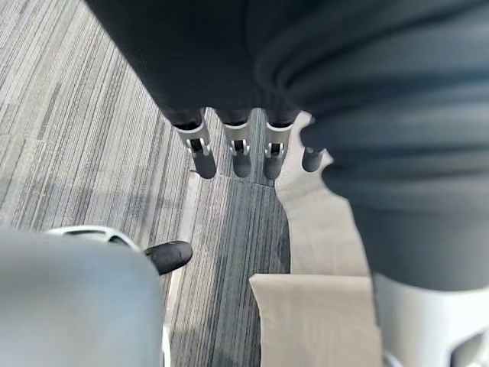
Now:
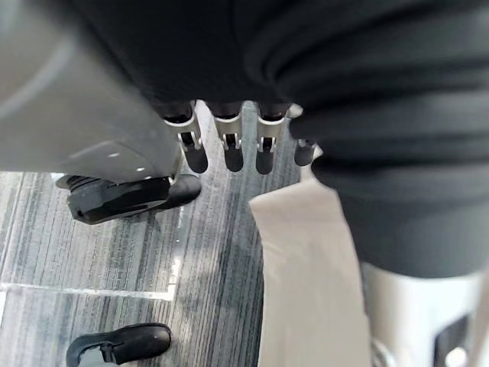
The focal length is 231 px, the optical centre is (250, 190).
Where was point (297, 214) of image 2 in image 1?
[295, 296]
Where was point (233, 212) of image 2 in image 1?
[219, 272]
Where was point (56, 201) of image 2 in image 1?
hidden
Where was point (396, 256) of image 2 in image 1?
on the gripper
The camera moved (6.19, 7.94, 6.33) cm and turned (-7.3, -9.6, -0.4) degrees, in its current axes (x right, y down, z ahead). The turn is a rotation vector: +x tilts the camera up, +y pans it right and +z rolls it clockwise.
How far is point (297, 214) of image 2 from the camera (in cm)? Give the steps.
Match in image 1: (295, 296)
Lens distortion: small
With the camera's turn undone = (295, 296) rotated by (7.3, 9.6, 0.4) degrees = (333, 267)
Parallax in y = 267 - 214 = 53 px
Pixels from centre = 267 - 190 = 77 px
Depth = (focal length * move down - pixels from centre * move ahead) / parallax = (231 * 7.94 - 77 * 6.33) / 53 = (1834.14 - 487.41) / 53 = 1346.73 / 53 = 25.4 cm
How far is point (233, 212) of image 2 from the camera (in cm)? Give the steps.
Match in image 1: (219, 272)
Lens distortion: small
With the camera's turn undone = (219, 272) rotated by (7.3, 9.6, 0.4) degrees = (258, 239)
Parallax in y = 239 - 212 = 27 px
Pixels from centre = 239 - 190 = 49 px
Depth = (focal length * move down - pixels from centre * move ahead) / parallax = (231 * 7.94 - 49 * 6.33) / 27 = (1834.14 - 310.17) / 27 = 1523.97 / 27 = 56.4 cm
